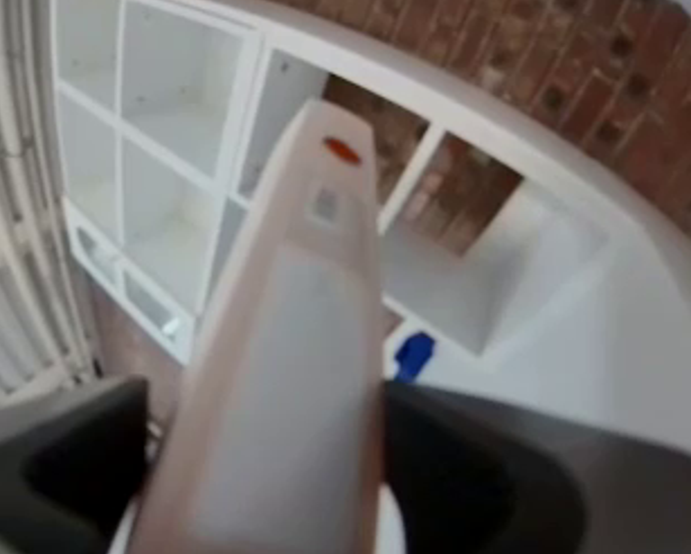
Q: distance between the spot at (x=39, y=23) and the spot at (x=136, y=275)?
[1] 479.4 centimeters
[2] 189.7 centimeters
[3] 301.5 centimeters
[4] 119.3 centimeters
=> 4
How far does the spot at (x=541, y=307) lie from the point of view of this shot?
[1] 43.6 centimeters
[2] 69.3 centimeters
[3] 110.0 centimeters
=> 1
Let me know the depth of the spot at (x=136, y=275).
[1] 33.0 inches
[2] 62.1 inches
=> 1
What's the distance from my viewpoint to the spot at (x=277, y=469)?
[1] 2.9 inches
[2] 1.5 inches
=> 1
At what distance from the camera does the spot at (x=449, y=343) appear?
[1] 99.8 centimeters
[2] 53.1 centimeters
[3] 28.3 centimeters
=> 2
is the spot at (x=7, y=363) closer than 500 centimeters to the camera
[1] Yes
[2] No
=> 1
